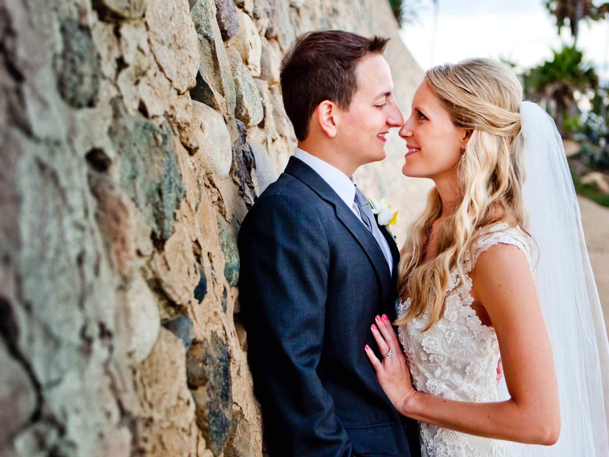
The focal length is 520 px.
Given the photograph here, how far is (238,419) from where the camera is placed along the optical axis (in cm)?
169

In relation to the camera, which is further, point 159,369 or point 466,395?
point 466,395

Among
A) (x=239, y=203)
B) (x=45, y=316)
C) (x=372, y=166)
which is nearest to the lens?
(x=45, y=316)

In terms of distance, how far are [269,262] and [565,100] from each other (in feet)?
96.5

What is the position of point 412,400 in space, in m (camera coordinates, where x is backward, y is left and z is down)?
(-2.14, -0.45, 0.71)

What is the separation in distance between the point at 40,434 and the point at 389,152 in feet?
20.9

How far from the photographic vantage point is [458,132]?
7.52ft

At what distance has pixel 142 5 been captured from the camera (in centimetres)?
124

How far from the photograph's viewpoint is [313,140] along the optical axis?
93.0 inches

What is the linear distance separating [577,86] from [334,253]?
2914 cm

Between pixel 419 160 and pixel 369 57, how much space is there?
52 centimetres

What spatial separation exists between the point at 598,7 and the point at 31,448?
1526 inches

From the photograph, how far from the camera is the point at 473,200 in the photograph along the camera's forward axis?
2179mm

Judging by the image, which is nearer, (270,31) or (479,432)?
(479,432)

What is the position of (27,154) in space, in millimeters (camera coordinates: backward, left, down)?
(-812, 429, -115)

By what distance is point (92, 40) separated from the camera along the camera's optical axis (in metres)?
1.03

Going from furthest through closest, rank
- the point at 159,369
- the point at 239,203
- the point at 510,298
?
the point at 239,203 → the point at 510,298 → the point at 159,369

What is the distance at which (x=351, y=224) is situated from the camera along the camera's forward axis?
82.2 inches

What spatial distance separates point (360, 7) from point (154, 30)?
709cm

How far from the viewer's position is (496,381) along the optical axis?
228cm

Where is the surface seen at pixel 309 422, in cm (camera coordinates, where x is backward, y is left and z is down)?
(-179, -2, 67)

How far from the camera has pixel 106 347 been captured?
3.12 feet

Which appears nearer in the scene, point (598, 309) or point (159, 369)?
point (159, 369)
